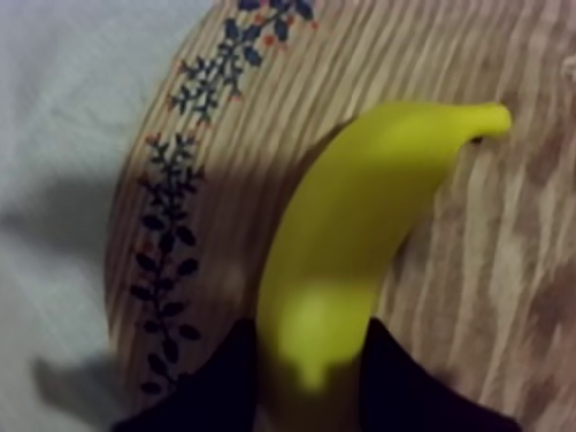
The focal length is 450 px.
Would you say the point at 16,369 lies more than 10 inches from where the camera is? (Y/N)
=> N
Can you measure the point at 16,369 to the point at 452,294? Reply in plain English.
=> The segment joining the point at 16,369 and the point at 452,294 has a length of 7.6 inches.
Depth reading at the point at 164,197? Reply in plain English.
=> The distance from the camera to the point at 164,197 is 6.2 inches.
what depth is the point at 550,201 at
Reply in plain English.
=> The image puts the point at 550,201 at a depth of 6.1 inches.
